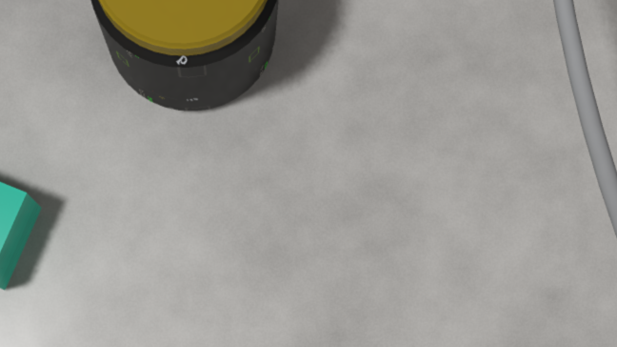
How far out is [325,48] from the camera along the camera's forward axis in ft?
2.186

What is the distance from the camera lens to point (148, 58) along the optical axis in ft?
1.854

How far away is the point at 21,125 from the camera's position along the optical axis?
65.0cm

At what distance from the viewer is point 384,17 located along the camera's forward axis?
671 mm

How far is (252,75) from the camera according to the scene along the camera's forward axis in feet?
2.085

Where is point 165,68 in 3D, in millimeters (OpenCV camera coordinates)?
(-65, -48, 570)

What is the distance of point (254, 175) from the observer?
65.2 cm

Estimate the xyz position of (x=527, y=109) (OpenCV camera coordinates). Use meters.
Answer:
(0.116, -0.034, 0.666)

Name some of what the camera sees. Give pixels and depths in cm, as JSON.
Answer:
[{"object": "jar", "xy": [186, 2], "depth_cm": 55.1}]

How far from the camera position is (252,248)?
0.645 metres

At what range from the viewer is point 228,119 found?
65.6 cm
